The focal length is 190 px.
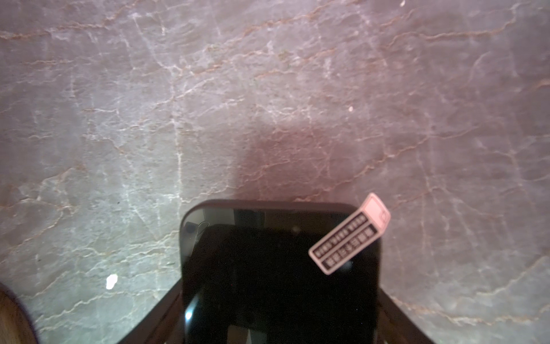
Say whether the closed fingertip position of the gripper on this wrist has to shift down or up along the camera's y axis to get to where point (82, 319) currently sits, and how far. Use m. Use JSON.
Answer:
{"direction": "down", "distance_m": 0.022}

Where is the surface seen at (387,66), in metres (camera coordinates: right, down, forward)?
(0.062, -0.050, 0.103)

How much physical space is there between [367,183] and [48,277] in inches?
6.73

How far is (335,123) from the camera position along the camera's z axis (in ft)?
0.335

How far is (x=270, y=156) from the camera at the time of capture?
102 millimetres

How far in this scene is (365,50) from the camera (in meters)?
0.104

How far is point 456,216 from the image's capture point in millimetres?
98

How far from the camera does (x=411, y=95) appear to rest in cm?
10.2

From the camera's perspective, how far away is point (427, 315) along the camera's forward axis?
9.6 cm

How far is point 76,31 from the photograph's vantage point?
10.7cm

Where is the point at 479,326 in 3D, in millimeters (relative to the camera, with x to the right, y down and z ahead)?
(103, 73, 95)

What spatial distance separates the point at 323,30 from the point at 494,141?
10.5 centimetres

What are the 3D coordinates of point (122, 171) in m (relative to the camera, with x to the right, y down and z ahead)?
(-0.079, 0.002, 0.102)

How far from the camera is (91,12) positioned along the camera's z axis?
4.25 inches

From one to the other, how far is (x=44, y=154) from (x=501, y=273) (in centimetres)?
24.4

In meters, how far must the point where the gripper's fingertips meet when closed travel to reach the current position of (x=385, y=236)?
0.061

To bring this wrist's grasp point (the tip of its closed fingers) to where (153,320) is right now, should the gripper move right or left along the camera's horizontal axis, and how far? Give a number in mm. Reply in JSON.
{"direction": "left", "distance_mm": 39}

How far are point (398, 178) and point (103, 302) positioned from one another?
16.3 cm

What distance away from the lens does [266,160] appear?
0.333 feet

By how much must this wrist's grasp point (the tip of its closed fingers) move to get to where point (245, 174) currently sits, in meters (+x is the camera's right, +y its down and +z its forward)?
(-0.013, -0.047, 0.007)

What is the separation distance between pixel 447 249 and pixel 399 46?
0.102 meters

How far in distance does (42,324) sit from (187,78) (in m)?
0.140
